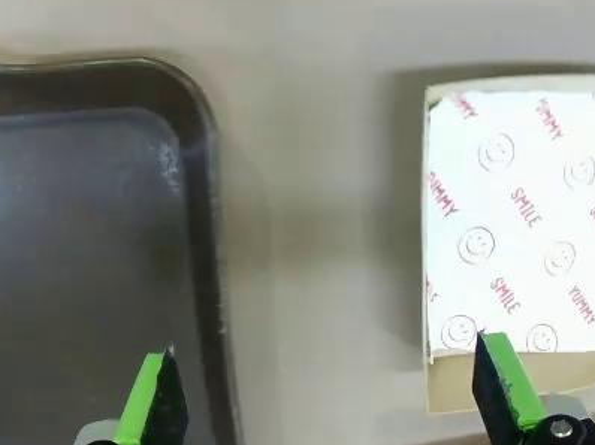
Tell me the distance from the viewpoint to the point at (329, 363). Round it.
~0.26 metres

Compute the depth of the point at (344, 297) in camera coordinates. Round it.
~0.25 metres

Depth of the point at (142, 215) from the viewer? Round it.
~0.23 metres

Please report the distance between the lens and the point at (213, 173). Round it.
~0.21 metres

Has the point at (447, 150) got more than 0.3 metres of space between it and the camera? Yes or no?
No

Compute the depth of the point at (169, 142) in camera coordinates. Round it.
~0.23 metres

